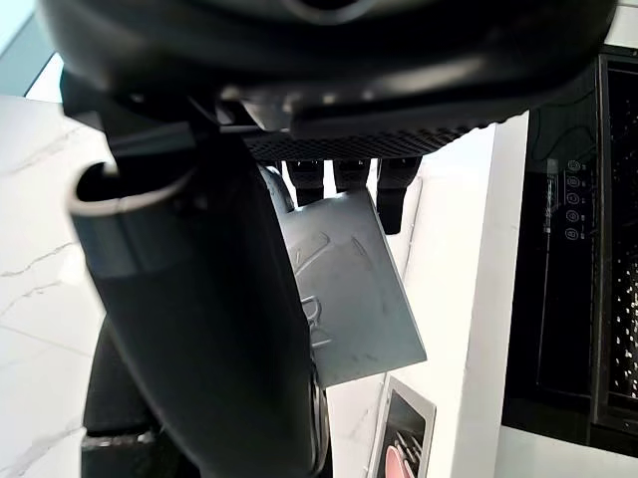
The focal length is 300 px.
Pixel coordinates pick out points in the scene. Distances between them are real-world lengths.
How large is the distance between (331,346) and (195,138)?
3.74 inches

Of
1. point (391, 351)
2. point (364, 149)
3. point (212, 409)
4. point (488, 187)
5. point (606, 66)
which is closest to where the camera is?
point (212, 409)

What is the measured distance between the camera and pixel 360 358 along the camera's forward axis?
0.401 ft

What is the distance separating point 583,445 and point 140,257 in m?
0.46

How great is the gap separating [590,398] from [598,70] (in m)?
0.48

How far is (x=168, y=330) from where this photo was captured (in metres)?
0.05

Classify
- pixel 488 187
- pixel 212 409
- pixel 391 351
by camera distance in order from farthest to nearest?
pixel 488 187, pixel 391 351, pixel 212 409

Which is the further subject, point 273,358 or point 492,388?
point 492,388

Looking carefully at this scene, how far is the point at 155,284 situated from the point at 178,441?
1.53 inches

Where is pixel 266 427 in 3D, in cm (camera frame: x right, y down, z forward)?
(-1.3, 4.0, 6.5)

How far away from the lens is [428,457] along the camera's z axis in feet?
1.10

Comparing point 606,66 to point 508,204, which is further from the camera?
point 606,66

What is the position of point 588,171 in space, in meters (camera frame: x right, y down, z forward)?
(0.358, -0.098, 0.409)

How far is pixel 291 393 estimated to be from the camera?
0.223 feet

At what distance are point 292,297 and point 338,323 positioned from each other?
60mm

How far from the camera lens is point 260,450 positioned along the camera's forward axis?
0.222 feet

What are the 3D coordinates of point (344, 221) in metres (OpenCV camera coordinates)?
(0.008, -0.009, 0.117)

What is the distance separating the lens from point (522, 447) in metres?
0.31

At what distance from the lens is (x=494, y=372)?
0.978 feet

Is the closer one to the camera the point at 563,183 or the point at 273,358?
the point at 273,358

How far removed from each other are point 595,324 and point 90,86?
1.608ft

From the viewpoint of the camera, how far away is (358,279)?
0.407 feet

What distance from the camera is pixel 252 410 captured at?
6.2 centimetres
